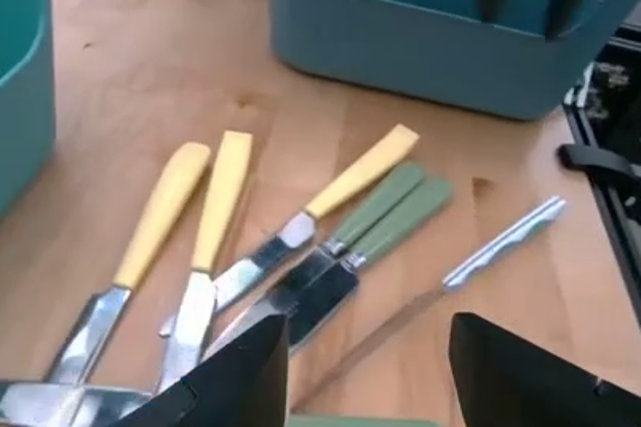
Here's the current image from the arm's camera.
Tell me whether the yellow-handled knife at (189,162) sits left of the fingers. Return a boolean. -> True
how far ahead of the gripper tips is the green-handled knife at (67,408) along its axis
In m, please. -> 0.076 meters
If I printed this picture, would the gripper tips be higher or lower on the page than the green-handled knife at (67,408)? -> Higher
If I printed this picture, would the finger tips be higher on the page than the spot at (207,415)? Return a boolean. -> True
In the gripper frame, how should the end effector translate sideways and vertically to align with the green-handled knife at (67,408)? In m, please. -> 0.111 meters left and 0.073 meters down
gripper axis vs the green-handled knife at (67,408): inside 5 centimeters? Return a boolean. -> False
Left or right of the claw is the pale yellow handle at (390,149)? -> Right
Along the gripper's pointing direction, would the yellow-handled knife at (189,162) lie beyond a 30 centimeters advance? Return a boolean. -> False
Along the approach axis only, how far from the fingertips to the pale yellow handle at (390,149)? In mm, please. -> 245 millimeters
